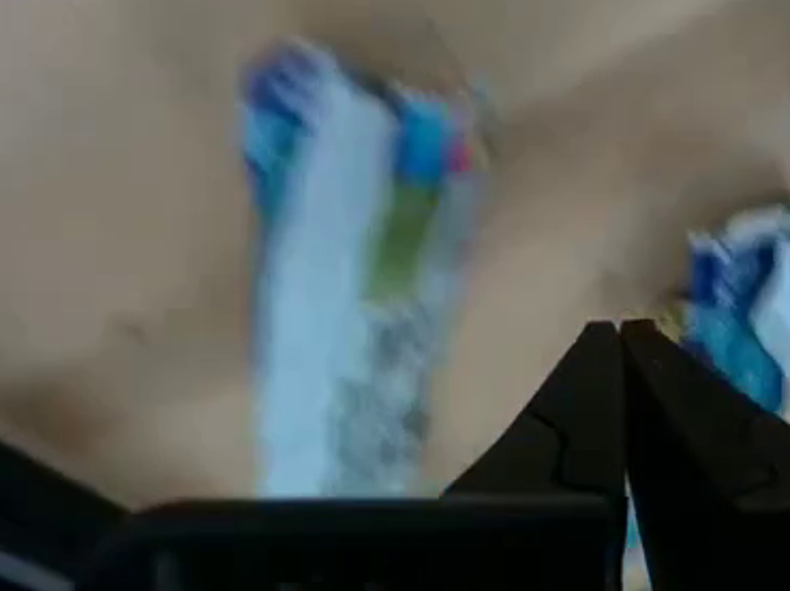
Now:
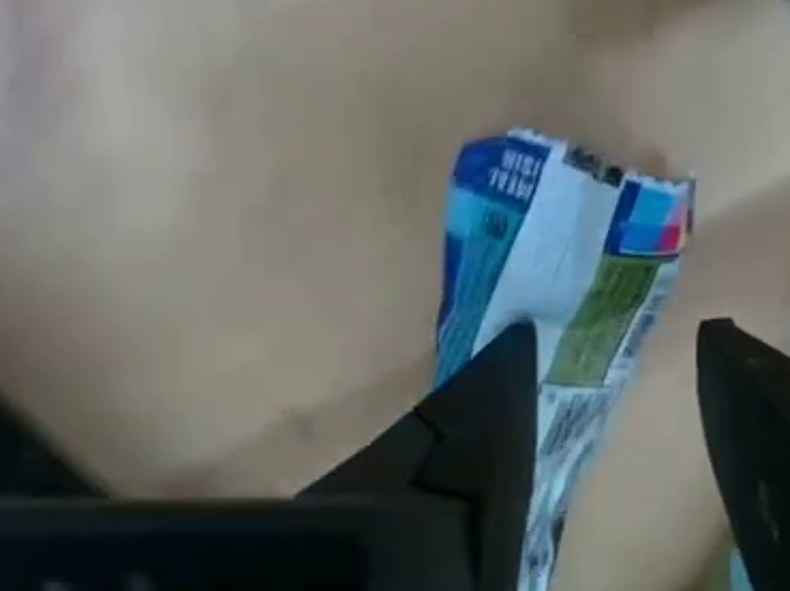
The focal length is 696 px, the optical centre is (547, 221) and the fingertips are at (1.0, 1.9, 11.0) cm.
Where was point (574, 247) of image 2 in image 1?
[365, 178]
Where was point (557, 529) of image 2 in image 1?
[415, 426]
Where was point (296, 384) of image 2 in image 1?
[120, 293]
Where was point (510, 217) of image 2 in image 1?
[302, 141]
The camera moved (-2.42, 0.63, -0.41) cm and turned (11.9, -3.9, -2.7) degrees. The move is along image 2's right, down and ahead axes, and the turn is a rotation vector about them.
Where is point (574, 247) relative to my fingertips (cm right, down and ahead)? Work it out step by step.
Same point in image 1: (365, 178)
Lens distortion: small
Without the rotation = (365, 178) rotated by (-11.9, 3.9, 2.7) degrees = (413, 315)
Shift in x = 413 - 574 = -161 px
Pixels from centre = 413 - 547 = -134 px
Depth = (focal length * move right - pixels from centre * move ahead) / shift = (696 * (-2.42) - (-134) * (-0.41)) / (-161) = (-1684.32 - 54.94) / (-161) = -1739.26 / (-161) = 10.8 cm
Right of the camera = (x - centre x) * depth / focal length = (574 - 547) * 10.8 / 696 = 0.4 cm
Down from the camera = (y - centre y) * depth / focal length = (247 - 221) * 10.8 / 696 = 0.4 cm
From the fingertips = (right, down, depth) - fingertips = (0.4, 0.4, 10.8) - (1.0, 1.9, 11.0) = (-0.6, -1.5, -0.2) cm
Between the fingers? maybe
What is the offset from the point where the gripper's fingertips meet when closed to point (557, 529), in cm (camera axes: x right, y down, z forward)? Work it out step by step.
Same point in image 1: (415, 426)
Lens distortion: small
Without the rotation = (415, 426) rotated by (-11.9, 3.9, 2.7) degrees = (441, 586)
Shift in x = 441 - 557 = -116 px
Pixels from centre = 441 - 547 = -106 px
Depth = (focal length * move right - pixels from centre * move ahead) / shift = (696 * (-2.42) - (-106) * (-0.41)) / (-116) = (-1684.32 - 43.46) / (-116) = -1727.78 / (-116) = 14.9 cm
Right of the camera = (x - centre x) * depth / focal length = (557 - 547) * 14.9 / 696 = 0.2 cm
Down from the camera = (y - centre y) * depth / focal length = (529 - 221) * 14.9 / 696 = 6.6 cm
From the fingertips = (right, down, depth) - fingertips = (0.2, 6.6, 14.9) - (1.0, 1.9, 11.0) = (-0.8, 4.7, 3.9) cm
Between the fingers? no
